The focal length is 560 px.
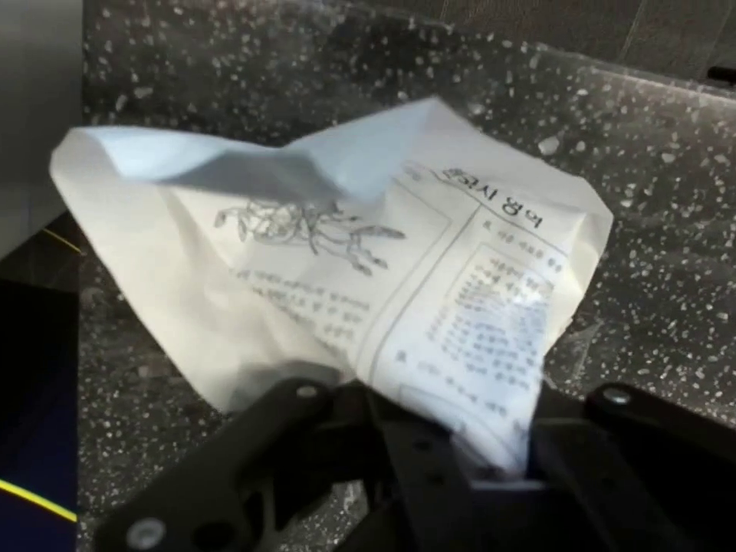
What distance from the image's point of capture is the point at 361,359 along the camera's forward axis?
0.384 feet

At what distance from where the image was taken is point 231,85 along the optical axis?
150mm

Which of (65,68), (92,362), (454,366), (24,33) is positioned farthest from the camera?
(65,68)

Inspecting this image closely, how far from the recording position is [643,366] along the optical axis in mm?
196

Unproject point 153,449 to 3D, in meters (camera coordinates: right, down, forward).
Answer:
(-0.082, 0.066, 0.209)

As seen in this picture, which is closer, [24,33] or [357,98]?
[357,98]

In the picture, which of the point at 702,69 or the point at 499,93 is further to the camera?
the point at 702,69

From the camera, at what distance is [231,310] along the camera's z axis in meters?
0.13

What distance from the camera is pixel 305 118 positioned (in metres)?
0.15

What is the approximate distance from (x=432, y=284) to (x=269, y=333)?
41 millimetres

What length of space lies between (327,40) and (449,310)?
0.257ft

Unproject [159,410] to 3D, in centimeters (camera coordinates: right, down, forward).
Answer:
(-7.6, 4.9, 20.1)

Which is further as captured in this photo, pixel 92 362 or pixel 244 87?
pixel 92 362

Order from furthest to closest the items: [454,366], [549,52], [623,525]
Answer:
[549,52] → [454,366] → [623,525]

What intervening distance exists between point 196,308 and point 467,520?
3.26 inches

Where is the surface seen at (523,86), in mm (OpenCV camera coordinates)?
(41, -51, 154)

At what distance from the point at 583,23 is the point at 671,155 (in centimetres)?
84.0

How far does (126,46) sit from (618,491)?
0.488 feet

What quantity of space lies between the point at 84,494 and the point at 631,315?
0.708 ft

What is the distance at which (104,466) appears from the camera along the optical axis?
213 mm

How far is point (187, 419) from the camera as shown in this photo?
203 millimetres

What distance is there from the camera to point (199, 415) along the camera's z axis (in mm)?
202

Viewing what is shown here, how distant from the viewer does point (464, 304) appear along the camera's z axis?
12.1cm
